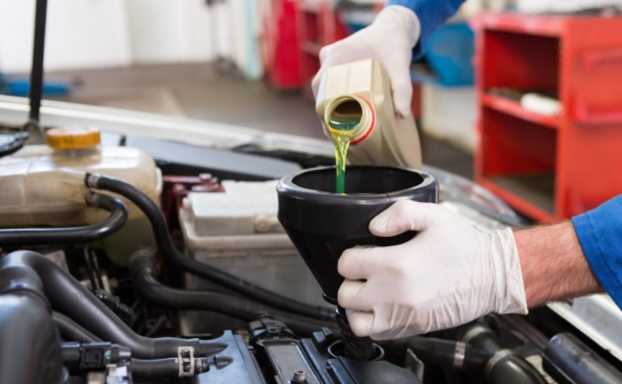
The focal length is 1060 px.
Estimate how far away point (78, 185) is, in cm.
117.8
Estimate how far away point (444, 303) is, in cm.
100.7
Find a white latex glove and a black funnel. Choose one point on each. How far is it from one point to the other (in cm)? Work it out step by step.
White latex glove: pixel (429, 275), depth ≈ 99.1 cm
Black funnel: pixel (344, 213), depth ≈ 95.9 cm
Offset in the image plane ≈ 9.9 cm
Depth offset = 99.1 - 95.9 = 3.2 cm
Straight-line distance = sqrt(offset in the image plane^2 + depth offset^2) = sqrt(9.9^2 + 3.2^2) = 10.4 cm
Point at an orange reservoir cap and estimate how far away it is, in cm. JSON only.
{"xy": [73, 137], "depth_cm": 124.8}
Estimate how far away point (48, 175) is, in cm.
117.8
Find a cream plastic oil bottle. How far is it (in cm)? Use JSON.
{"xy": [365, 118], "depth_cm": 111.4}
